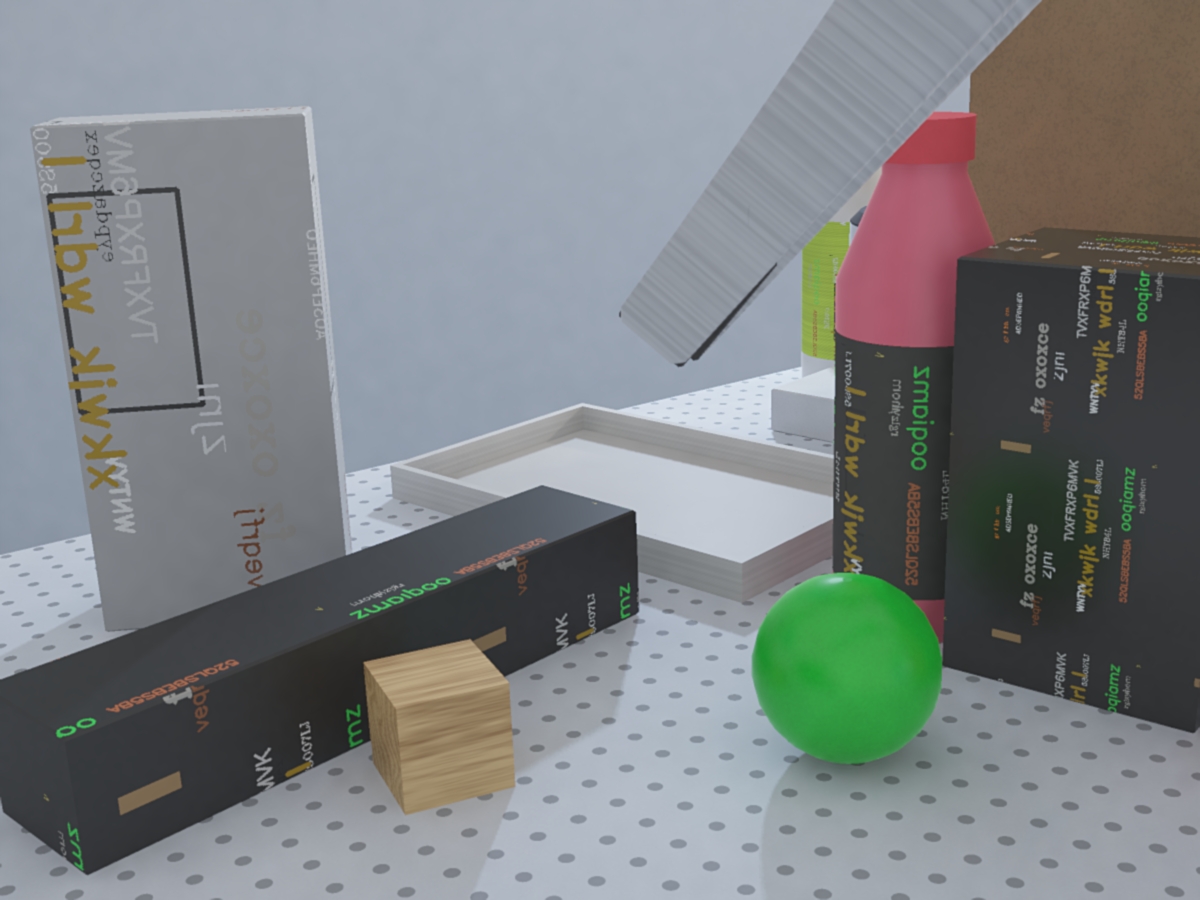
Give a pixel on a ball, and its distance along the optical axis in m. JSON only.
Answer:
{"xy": [847, 668], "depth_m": 0.367}

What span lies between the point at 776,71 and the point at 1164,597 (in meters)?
2.502

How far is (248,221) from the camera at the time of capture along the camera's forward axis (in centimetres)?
46.2

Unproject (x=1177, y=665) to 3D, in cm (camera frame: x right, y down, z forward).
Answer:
(15.9, 6.0, 39.9)

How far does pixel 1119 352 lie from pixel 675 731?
16.1 cm

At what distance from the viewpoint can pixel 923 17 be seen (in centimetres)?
22.5

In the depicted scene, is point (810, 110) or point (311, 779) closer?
point (810, 110)

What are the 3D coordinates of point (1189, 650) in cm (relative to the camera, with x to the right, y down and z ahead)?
(16.1, 5.5, 39.5)

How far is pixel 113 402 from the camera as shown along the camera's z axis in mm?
473

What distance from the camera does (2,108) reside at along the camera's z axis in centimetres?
271.6

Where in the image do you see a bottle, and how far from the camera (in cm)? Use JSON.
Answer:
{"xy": [902, 363], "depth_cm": 43.8}

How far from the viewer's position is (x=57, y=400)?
288.5 centimetres

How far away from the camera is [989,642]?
0.434 metres

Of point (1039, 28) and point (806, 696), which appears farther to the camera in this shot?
point (1039, 28)

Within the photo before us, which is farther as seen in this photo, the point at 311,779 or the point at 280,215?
the point at 280,215

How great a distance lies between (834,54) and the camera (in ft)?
0.760

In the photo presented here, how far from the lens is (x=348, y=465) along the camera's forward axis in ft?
9.699

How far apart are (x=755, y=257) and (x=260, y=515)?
289 millimetres

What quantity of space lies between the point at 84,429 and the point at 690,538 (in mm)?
222
